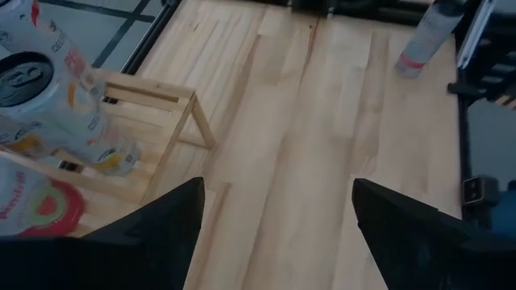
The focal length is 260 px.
Measure the gap from the fingertips to the can at (43,99). A rough figure will do. Answer: 8 inches
Measure the gap from the fingertips to the white canned beverage at (31,33). A rough figure will do. Answer: 13 inches
